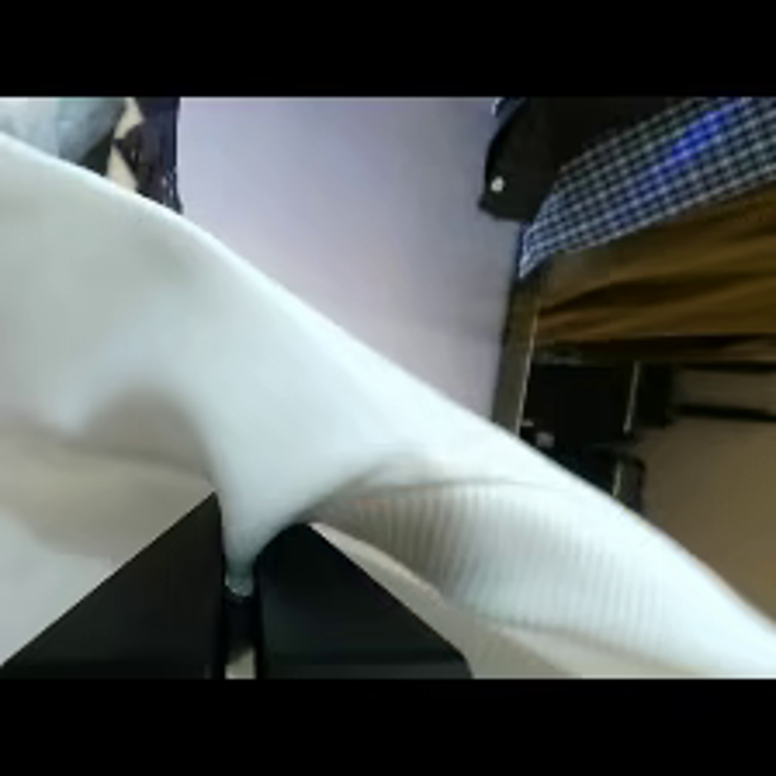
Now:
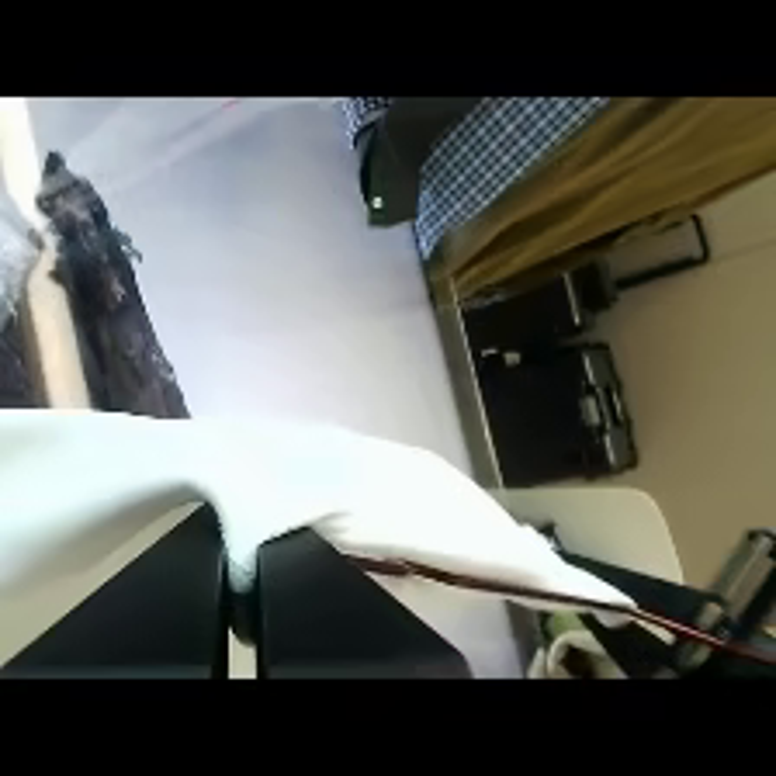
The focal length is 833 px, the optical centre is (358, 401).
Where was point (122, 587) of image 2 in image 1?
on the gripper
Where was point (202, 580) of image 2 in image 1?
on the gripper
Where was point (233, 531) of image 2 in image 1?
moved
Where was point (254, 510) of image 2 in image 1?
moved
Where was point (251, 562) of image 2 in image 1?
moved
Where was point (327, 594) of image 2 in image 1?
on the gripper
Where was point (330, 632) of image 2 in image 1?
on the gripper
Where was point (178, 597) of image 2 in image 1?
on the gripper
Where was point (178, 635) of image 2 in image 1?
on the gripper
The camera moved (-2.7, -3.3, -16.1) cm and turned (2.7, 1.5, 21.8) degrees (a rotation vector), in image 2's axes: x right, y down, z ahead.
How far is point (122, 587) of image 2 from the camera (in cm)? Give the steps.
In image 1: it moves with the camera, so can't triangulate
Depth ~ 11.6 cm
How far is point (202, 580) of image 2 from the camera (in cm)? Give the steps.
In image 1: it moves with the camera, so can't triangulate
Depth ~ 12.1 cm
